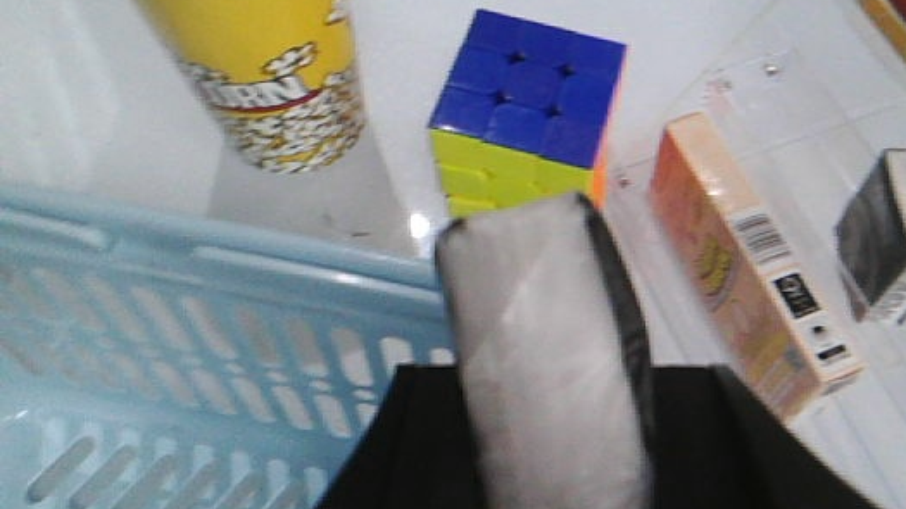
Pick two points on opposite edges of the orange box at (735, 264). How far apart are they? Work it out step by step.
True size: about 15.5 cm
Endpoints: (661, 142), (816, 397)
Size in pixels = sqrt((816 - 661)^2 + (397 - 142)^2) = 298 px
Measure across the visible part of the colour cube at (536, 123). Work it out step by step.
True size: about 9.0 cm
Endpoints: (434, 107), (605, 135)
Size in pixels = sqrt((605 - 434)^2 + (135 - 107)^2) = 173 px
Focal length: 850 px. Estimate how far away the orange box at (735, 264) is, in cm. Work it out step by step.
Depth = focal length * true size / size in pixels = 850 * 15.5 / 298 = 44.2 cm
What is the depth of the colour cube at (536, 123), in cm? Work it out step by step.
Depth = focal length * true size / size in pixels = 850 * 9.0 / 173 = 44.2 cm
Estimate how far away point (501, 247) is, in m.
0.106
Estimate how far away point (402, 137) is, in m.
0.542
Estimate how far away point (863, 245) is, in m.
0.391
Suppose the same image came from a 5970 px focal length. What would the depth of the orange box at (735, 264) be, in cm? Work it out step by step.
Depth = focal length * true size / size in pixels = 5970 * 15.5 / 298 = 310.5 cm
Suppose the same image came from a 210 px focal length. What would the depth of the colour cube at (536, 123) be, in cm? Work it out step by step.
Depth = focal length * true size / size in pixels = 210 * 9.0 / 173 = 10.9 cm
